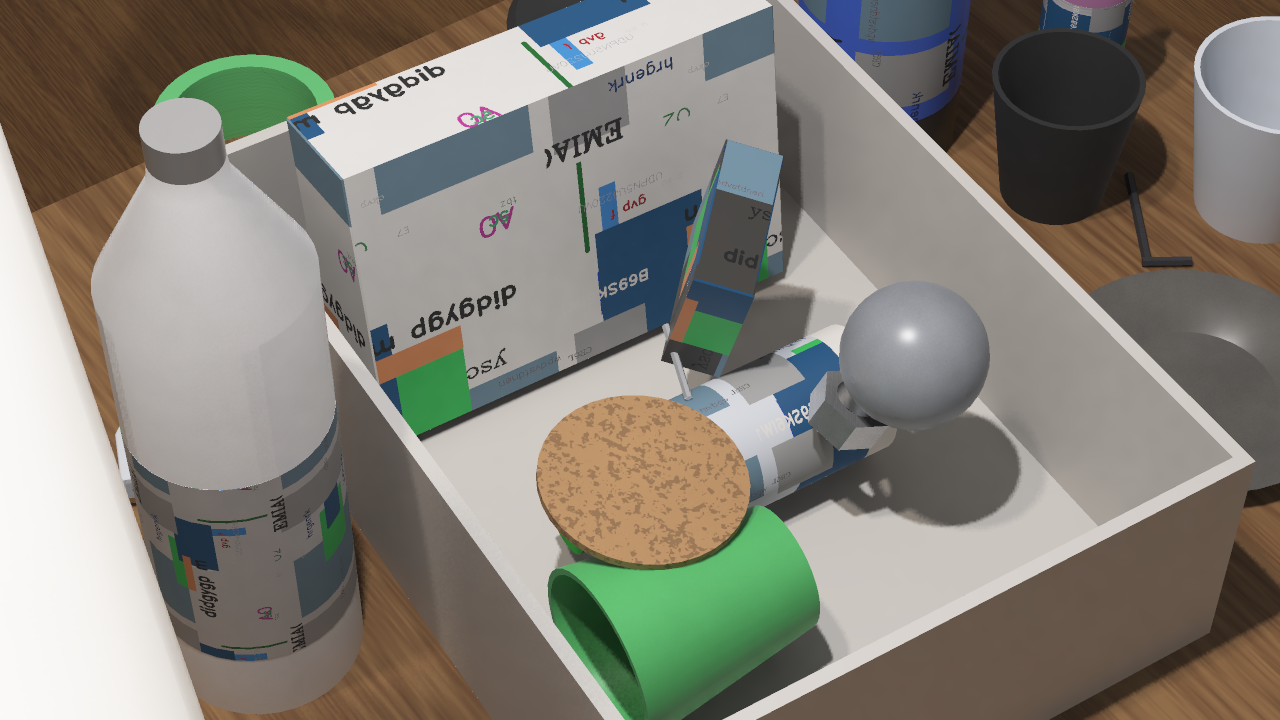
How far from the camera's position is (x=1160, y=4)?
2.52 metres

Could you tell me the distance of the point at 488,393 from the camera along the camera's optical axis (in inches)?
50.54

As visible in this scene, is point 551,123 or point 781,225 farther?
point 781,225

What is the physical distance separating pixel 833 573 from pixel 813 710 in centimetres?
18.1

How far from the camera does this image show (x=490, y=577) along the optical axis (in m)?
1.09

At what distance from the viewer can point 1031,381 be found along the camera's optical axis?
1248mm

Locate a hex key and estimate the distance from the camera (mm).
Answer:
[1143,234], 1374 mm

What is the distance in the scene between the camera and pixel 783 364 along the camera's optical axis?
1231 mm

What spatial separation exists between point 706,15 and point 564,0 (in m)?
0.25

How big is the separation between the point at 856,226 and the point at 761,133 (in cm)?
8.7

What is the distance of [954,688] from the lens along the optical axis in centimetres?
110.7

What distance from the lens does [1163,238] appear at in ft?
4.52

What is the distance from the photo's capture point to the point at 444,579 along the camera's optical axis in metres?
1.15

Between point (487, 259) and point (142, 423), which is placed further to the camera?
point (487, 259)

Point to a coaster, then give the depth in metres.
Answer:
(643, 482), 1.153 metres

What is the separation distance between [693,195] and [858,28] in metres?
0.13

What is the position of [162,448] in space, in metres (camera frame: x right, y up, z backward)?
(-0.188, -0.035, -1.051)

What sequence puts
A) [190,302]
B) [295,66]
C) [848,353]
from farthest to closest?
[295,66] > [848,353] > [190,302]

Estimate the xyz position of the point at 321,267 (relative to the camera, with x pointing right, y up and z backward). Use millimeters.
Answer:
(-148, 43, -1247)
